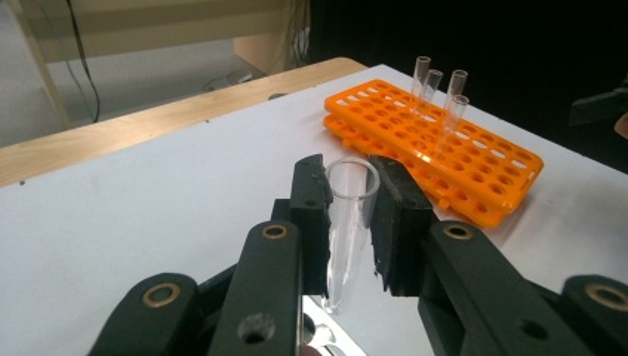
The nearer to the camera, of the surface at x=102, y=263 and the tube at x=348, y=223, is the tube at x=348, y=223.
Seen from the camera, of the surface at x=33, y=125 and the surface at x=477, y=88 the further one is the surface at x=33, y=125.
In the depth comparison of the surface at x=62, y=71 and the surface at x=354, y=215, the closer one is the surface at x=354, y=215.
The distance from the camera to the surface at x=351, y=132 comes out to 16.1 inches.
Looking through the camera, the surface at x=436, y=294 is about 3.0 inches away.
